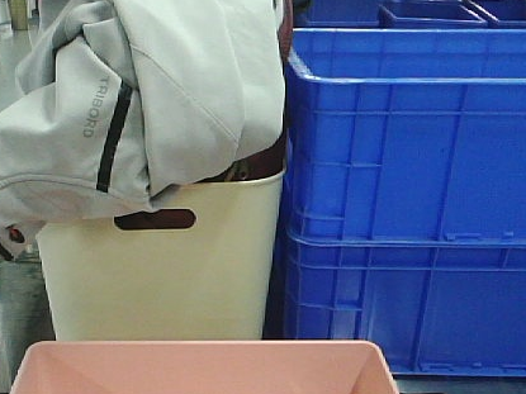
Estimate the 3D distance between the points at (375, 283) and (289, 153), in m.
0.161
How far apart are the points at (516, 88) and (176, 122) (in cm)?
31.1
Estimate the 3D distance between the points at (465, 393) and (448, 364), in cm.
3.5
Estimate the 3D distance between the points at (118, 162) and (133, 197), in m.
0.029
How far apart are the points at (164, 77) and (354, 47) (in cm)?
45.9
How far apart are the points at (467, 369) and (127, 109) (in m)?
0.476
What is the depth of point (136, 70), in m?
0.458
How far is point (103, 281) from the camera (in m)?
0.618
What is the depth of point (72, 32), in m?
0.491
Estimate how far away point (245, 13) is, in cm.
55.0
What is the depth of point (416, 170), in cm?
59.2
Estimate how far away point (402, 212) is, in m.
0.608
